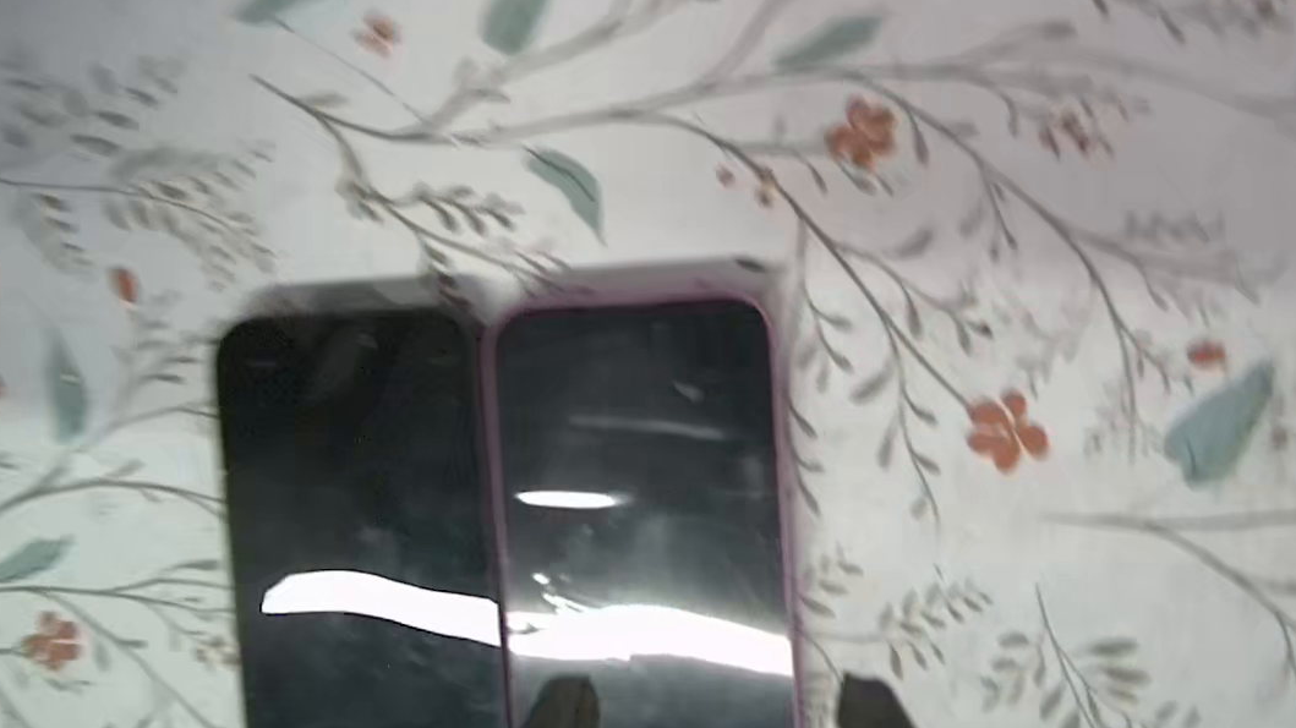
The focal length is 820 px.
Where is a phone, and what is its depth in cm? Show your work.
Pixel: (640, 490)
Edge pixels: (507, 626), (788, 605)
Apparent size = √((788 - 507)² + (626 - 605)²) = 282 px
Actual size ≈ 7.0 cm
Depth = focal length × actual size / apparent size = 820 × 7.0 / 282 = 20.4 cm
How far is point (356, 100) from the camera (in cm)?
21.1
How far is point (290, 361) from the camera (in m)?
0.205
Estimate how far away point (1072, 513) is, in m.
0.198
